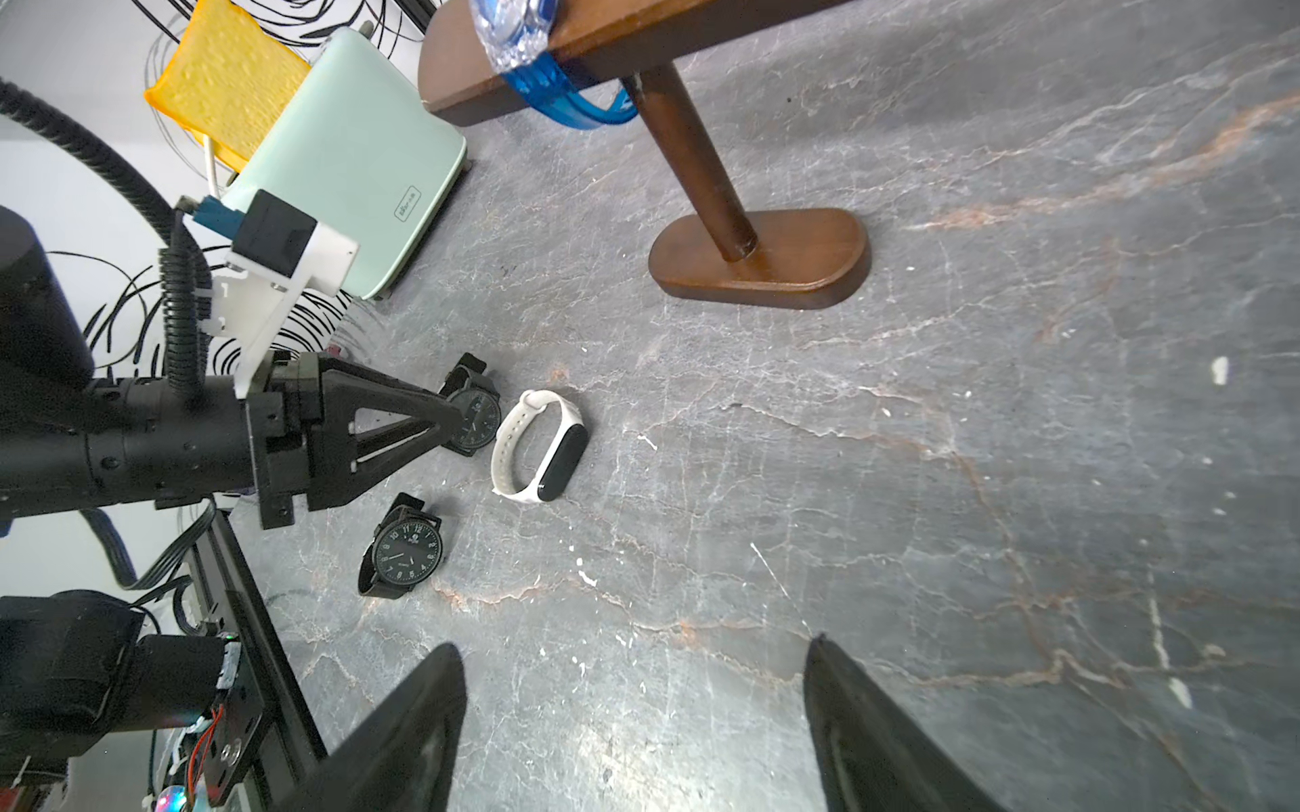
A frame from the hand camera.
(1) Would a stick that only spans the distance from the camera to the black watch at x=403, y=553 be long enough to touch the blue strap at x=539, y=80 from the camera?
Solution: yes
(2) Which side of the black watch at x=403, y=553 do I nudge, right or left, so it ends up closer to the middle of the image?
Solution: left
